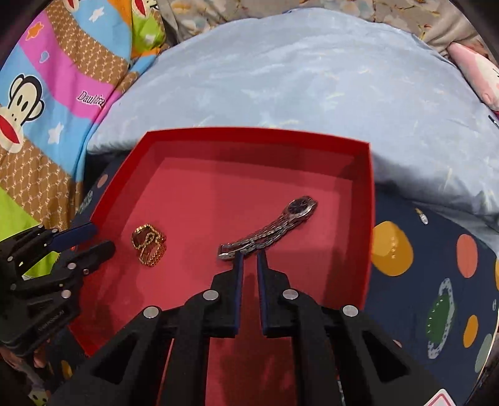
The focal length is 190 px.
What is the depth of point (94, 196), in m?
0.259
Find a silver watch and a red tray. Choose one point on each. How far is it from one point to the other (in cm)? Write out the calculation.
Silver watch: at (300, 209), depth ~ 15.3 cm
Red tray: at (206, 186), depth ~ 19.7 cm
Difference across the image ~ 8.9 cm
Depth difference = 19.7 - 15.3 = 4.4 cm
Total distance = sqrt(difference across the image**2 + depth difference**2) = sqrt(8.9**2 + 4.4**2) = 9.9 cm
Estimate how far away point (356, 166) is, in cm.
14.3
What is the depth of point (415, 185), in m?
0.130
